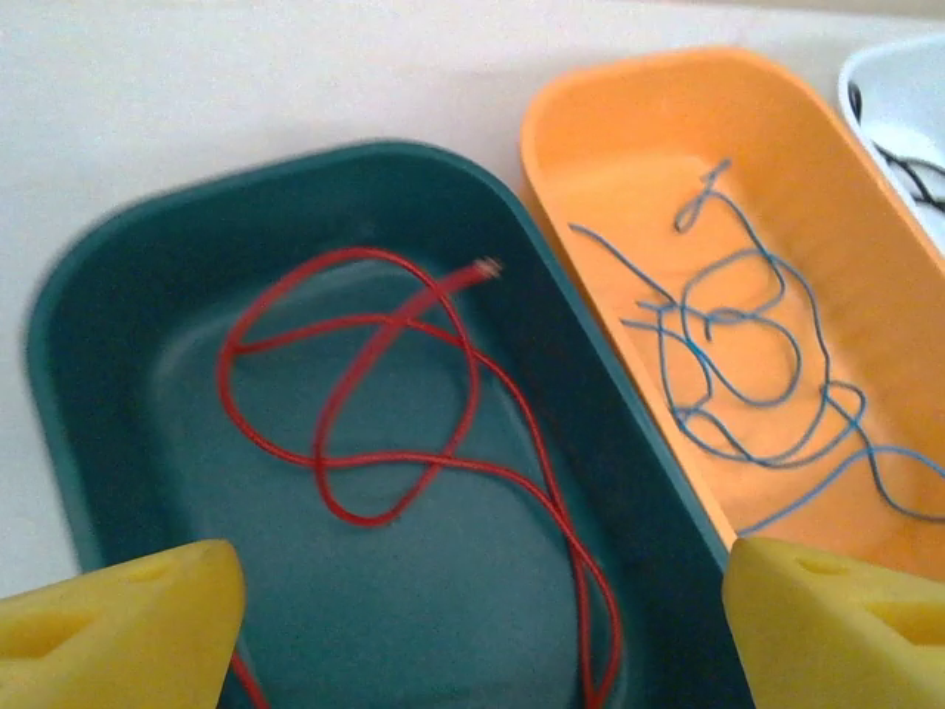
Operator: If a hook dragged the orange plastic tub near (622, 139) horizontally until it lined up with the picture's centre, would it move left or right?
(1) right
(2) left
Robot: 2
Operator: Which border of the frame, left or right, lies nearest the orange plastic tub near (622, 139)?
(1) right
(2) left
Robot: 1
